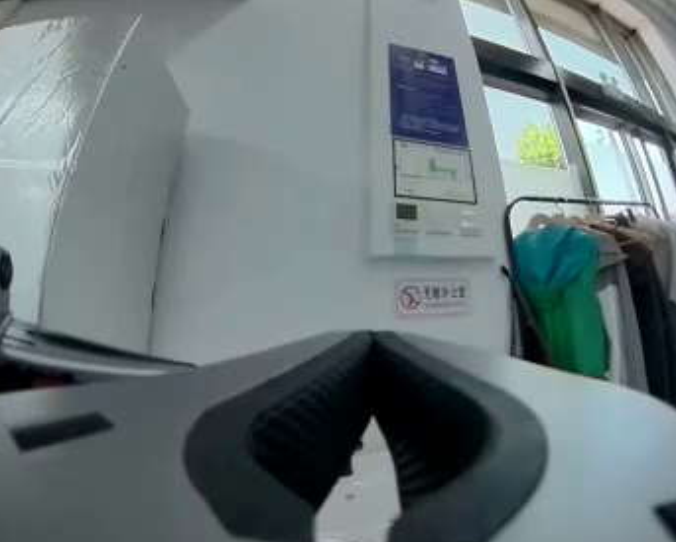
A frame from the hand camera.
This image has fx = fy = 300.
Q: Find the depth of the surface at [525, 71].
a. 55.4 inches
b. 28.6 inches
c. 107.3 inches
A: a. 55.4 inches
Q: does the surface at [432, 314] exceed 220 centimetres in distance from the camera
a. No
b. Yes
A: a. No
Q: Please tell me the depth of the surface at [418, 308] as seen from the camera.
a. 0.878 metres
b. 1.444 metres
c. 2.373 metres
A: a. 0.878 metres
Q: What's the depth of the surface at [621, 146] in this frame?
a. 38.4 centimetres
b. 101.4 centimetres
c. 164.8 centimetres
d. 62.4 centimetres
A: c. 164.8 centimetres
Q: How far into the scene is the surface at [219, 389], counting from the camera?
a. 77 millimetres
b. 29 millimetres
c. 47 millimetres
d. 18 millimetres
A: a. 77 millimetres
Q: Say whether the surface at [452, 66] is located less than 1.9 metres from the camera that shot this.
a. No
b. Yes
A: b. Yes
